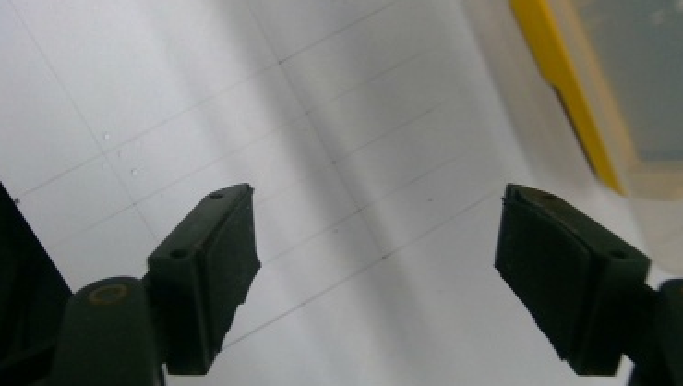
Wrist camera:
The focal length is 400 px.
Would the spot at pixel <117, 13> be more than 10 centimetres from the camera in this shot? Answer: yes
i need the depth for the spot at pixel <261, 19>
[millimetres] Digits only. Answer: 213
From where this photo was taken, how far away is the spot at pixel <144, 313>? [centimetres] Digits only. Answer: 6.3
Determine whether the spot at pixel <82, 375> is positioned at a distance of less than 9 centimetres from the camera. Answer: yes
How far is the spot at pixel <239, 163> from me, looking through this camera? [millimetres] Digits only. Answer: 214
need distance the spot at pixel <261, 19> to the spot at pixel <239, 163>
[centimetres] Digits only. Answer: 7.7
